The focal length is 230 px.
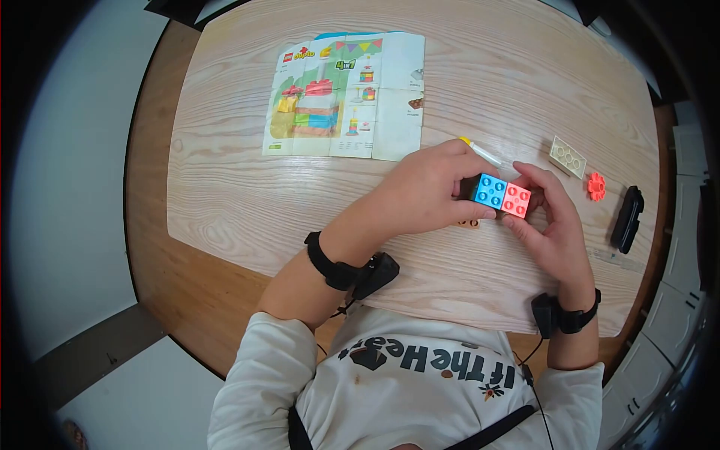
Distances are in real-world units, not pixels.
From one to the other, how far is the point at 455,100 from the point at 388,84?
89 millimetres

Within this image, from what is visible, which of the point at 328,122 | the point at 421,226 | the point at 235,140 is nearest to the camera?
the point at 421,226

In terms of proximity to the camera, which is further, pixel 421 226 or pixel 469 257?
pixel 469 257

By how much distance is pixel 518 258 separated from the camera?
0.263 m

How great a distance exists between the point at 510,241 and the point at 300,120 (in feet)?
1.095

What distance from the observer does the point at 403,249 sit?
0.985 feet

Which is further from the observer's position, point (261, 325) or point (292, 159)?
point (292, 159)

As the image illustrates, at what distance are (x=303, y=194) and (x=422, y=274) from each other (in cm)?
19.8

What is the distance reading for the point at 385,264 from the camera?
270mm

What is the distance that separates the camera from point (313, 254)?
254mm

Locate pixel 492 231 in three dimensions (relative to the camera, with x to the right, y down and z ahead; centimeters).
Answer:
(16.5, -0.7, 26.5)

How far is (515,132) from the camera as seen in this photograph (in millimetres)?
228

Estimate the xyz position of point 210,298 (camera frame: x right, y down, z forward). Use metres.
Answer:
(-1.221, 0.484, 1.507)

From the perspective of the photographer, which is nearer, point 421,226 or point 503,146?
point 421,226

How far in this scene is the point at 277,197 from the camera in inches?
12.98

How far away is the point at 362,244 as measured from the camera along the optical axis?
229mm

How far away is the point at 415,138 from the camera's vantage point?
26.4 centimetres

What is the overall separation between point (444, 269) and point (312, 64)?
13.84 inches

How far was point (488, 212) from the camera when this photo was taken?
8.79 inches

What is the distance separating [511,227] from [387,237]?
0.146m

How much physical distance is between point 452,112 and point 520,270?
0.231 meters

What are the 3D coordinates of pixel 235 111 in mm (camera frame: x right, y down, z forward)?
(-227, -224, 318)

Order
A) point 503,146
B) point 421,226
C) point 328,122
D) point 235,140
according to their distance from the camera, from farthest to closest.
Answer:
point 235,140, point 328,122, point 503,146, point 421,226
